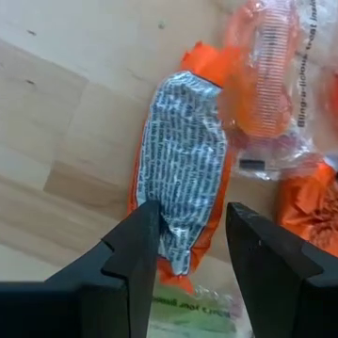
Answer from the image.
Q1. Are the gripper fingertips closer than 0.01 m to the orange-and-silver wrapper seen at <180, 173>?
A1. Nope.

